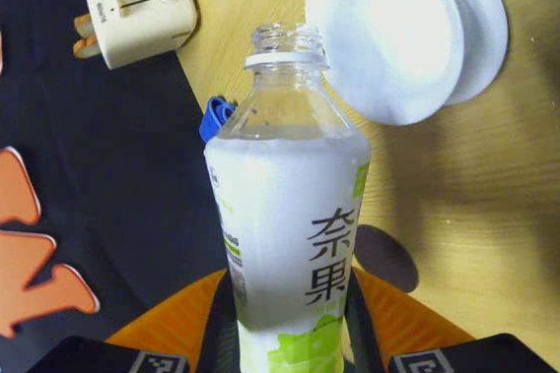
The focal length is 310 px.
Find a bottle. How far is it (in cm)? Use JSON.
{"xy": [289, 153], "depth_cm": 8.9}
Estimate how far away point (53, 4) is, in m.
0.440
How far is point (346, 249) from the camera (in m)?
0.103
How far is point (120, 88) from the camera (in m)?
0.555
